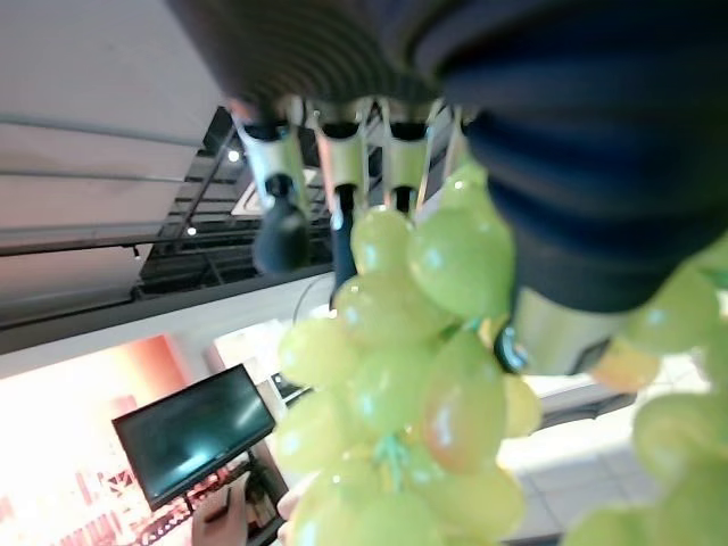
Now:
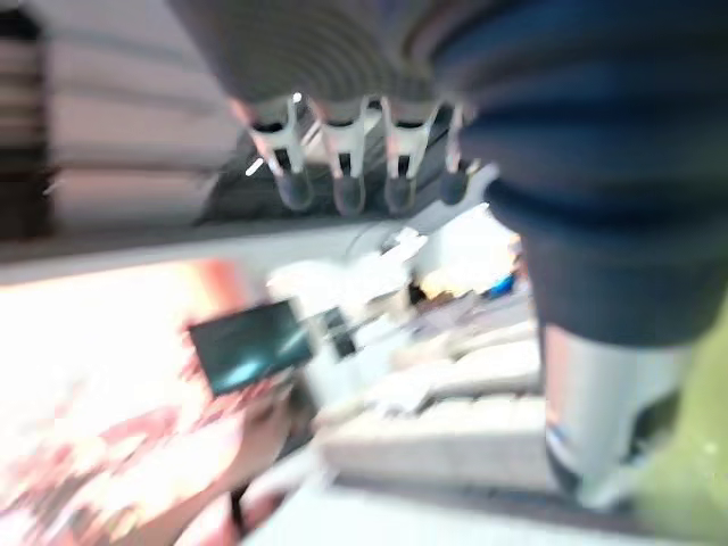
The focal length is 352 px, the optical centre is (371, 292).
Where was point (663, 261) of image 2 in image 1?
on the gripper
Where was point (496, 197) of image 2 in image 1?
on the gripper
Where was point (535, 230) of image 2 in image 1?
on the gripper
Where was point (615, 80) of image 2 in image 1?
on the gripper
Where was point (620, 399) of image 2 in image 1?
on the gripper
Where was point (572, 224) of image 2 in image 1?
on the gripper
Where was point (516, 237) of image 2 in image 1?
on the gripper
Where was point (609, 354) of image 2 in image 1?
on the gripper
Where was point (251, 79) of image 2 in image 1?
on the gripper
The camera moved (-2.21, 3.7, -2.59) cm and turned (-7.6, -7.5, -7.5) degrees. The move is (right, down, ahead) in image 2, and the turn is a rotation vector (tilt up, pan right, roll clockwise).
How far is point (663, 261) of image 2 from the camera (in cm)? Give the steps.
Same point in image 1: it moves with the camera, so can't triangulate
Depth ≈ 4.9 cm
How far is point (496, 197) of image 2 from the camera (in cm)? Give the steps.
Same point in image 1: it moves with the camera, so can't triangulate
Depth ≈ 6.2 cm
